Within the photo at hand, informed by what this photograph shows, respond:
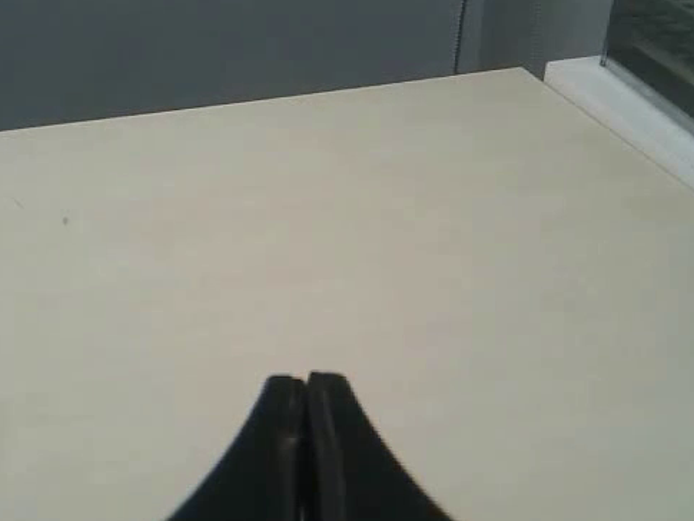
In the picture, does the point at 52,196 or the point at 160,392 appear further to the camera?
the point at 52,196

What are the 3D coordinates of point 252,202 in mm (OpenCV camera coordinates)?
(-70, -43, 516)

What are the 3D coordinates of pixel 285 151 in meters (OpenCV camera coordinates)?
(-0.051, -0.091, 0.582)

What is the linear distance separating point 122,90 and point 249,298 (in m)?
0.57

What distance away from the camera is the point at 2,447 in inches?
13.30

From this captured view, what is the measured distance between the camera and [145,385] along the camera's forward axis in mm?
370

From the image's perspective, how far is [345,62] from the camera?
95.9cm

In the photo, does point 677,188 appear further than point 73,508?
Yes

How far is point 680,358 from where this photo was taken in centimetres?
38.4

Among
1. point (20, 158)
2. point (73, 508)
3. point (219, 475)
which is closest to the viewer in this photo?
point (219, 475)

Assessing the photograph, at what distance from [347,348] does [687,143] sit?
0.34m

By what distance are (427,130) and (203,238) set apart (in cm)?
23.1

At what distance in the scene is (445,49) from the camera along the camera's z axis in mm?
1001

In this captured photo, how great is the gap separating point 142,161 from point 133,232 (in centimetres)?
10.8

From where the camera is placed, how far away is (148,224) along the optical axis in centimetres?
49.5

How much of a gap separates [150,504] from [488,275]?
0.781 feet

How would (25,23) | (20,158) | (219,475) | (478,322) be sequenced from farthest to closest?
(25,23) → (20,158) → (478,322) → (219,475)

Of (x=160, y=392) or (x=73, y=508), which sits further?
(x=160, y=392)

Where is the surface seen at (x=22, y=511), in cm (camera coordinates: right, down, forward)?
(-14.3, 11.0, 30.9)

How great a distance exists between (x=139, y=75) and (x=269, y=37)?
6.86 inches

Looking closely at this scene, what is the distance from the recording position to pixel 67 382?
1.219ft

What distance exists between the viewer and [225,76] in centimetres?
91.9

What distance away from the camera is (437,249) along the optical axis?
46.5 centimetres
